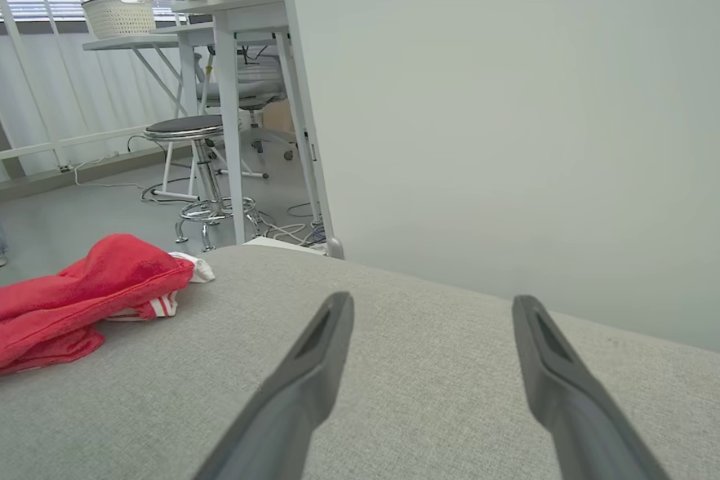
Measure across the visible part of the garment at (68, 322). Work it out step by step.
True size ~ 8.8 cm
Edge pixels: (47, 276), (84, 355)
Size in the image = sqrt((84 - 47)**2 + (355 - 276)**2) = 87 px
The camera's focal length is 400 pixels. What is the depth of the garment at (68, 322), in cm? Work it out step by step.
Depth = focal length * true size / size in the image = 400 * 8.8 / 87 = 40.5 cm
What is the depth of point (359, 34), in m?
0.669
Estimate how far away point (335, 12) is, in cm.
67.4
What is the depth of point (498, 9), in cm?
53.3
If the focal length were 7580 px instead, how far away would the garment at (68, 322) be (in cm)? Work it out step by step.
Depth = focal length * true size / size in the image = 7580 * 8.8 / 87 = 766.7 cm
